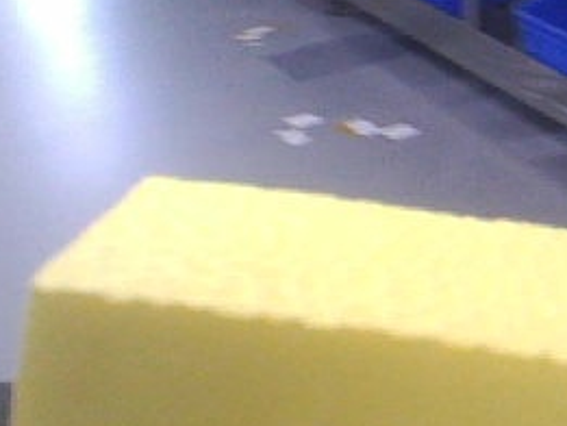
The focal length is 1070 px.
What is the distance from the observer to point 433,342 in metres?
0.077

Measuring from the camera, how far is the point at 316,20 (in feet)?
9.378

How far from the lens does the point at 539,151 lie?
221.0cm

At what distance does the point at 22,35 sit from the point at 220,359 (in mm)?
2923

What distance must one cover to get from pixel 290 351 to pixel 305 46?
8.818 feet

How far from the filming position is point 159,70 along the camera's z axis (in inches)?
104.49

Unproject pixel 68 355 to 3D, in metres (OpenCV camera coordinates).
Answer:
(-0.015, 0.010, 0.079)

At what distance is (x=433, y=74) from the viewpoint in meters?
2.541

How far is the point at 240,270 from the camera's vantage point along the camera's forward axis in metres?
0.085

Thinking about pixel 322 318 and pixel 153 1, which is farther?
pixel 153 1

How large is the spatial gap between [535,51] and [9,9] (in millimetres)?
1595

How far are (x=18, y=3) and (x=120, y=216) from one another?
3.127 metres

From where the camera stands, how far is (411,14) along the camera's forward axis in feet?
8.124

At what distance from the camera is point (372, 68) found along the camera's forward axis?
2595 millimetres

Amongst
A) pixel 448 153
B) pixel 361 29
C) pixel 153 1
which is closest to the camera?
pixel 448 153

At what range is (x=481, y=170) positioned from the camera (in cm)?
215.8

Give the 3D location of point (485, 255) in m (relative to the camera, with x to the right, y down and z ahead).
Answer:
(0.018, 0.004, 0.096)

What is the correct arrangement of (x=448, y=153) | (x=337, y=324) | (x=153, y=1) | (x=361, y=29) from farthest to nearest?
(x=153, y=1), (x=361, y=29), (x=448, y=153), (x=337, y=324)

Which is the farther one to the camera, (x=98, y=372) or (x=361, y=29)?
(x=361, y=29)

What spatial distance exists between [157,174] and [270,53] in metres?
0.620

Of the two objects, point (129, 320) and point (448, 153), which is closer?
point (129, 320)

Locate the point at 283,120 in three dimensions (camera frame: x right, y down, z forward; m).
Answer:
(0.002, -0.208, 2.399)

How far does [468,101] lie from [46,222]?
97.2 centimetres
